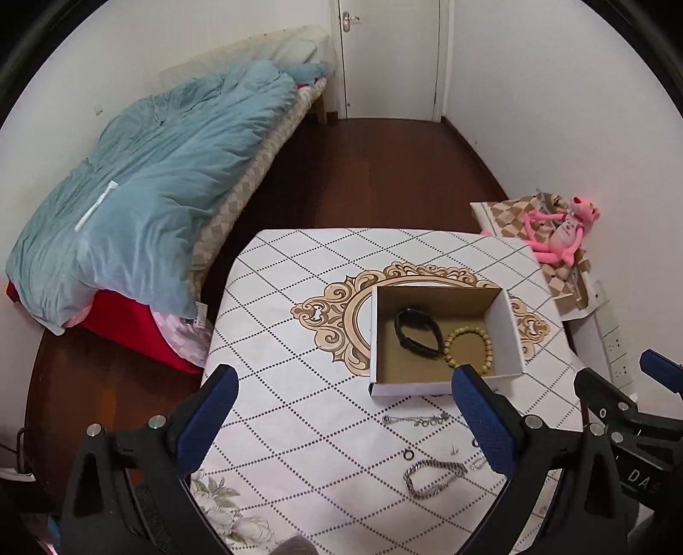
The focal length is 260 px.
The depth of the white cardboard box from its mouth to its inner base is 6.8 centimetres.
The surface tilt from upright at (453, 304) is 4°.
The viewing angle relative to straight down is 38°.
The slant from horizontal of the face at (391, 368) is 2°.
